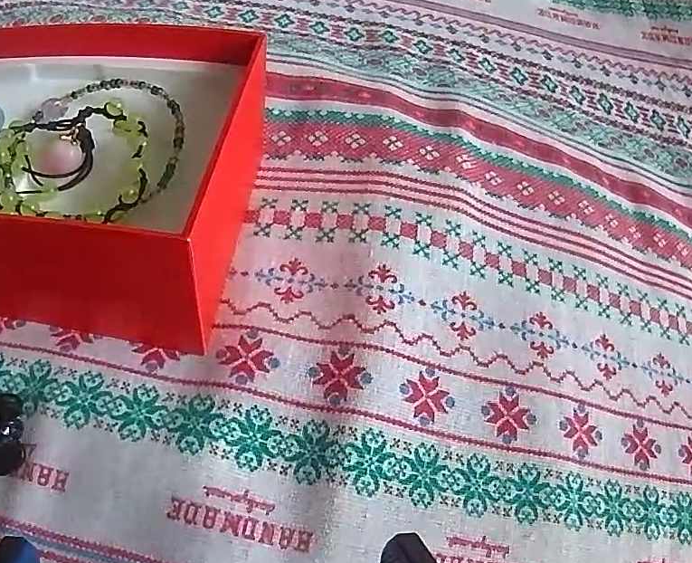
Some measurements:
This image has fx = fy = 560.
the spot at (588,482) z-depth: 15.9 cm
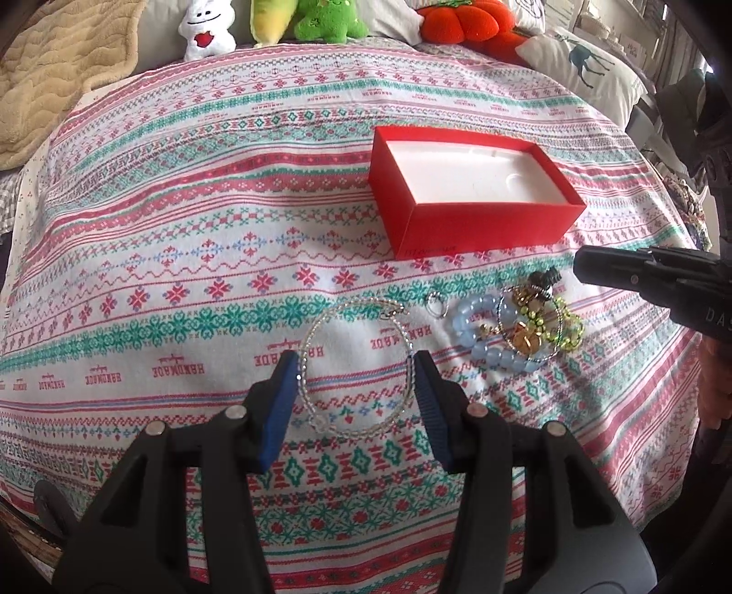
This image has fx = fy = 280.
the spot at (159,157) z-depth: 20.9 cm
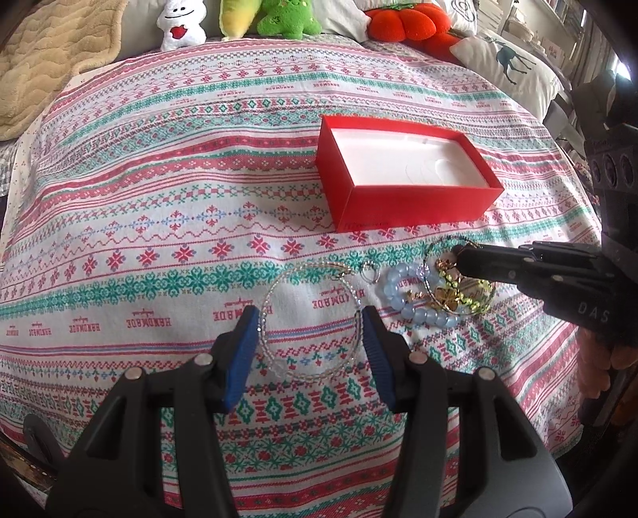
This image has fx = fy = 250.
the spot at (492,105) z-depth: 34.0 cm
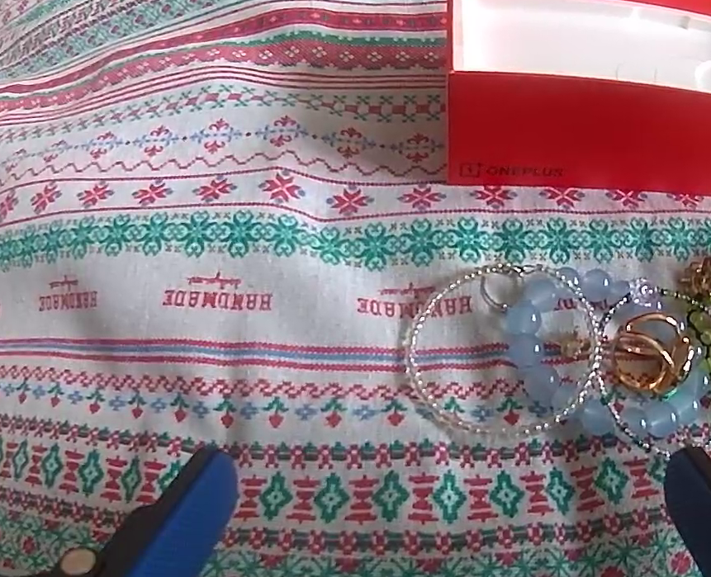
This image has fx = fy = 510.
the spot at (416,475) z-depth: 13.4 cm
